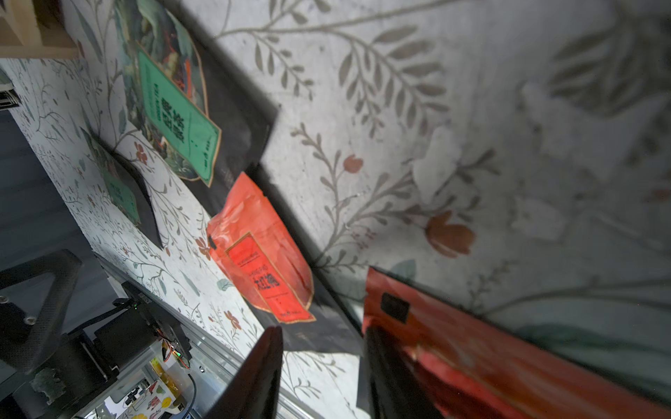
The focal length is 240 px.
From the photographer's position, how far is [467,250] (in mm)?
63

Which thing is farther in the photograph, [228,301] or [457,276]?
[228,301]

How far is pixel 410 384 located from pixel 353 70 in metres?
0.082

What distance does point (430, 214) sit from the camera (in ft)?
0.214

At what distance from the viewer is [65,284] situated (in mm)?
149

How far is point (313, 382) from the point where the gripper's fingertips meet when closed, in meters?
0.079

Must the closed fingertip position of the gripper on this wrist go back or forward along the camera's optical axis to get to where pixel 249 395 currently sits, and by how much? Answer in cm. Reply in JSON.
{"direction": "back", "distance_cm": 3.4}

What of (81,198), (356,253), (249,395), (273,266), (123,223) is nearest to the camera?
(249,395)

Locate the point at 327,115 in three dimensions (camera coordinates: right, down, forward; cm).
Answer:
(0.1, -2.5, 7.1)

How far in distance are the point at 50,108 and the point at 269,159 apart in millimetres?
319

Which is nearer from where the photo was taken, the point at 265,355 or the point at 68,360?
the point at 265,355

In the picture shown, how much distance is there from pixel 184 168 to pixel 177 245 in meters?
0.092

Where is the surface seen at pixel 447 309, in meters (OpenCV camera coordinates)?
(0.037, 0.030, 0.072)

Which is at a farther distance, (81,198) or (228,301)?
(81,198)

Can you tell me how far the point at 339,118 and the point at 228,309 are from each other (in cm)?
17.3

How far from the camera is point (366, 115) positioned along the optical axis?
2.54 inches

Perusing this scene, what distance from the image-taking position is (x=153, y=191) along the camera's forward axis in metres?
0.174

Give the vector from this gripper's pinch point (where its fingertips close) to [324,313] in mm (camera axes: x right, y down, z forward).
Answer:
(-1, -4, 12)

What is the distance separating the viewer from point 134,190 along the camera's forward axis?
0.183m

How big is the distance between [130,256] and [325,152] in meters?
0.359

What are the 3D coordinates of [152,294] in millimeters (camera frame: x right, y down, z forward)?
(-245, 119, 334)

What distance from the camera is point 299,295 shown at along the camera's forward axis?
10.9 cm

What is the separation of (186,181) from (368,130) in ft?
0.371

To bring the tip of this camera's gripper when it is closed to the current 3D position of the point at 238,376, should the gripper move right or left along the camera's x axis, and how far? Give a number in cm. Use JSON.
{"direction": "left", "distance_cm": 2.5}

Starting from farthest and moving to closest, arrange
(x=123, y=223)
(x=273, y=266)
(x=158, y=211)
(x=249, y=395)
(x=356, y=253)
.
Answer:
(x=123, y=223) > (x=158, y=211) > (x=273, y=266) > (x=356, y=253) > (x=249, y=395)

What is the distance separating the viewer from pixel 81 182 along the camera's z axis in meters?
0.305

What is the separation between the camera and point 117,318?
0.345m
